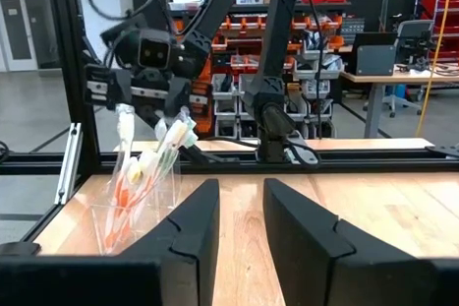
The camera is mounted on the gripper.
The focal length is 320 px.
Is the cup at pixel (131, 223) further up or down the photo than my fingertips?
Down

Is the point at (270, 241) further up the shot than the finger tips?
No

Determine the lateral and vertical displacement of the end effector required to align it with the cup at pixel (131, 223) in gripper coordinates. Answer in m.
Left by 0.114m / down by 0.195m

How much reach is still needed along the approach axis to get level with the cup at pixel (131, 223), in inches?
9.7in

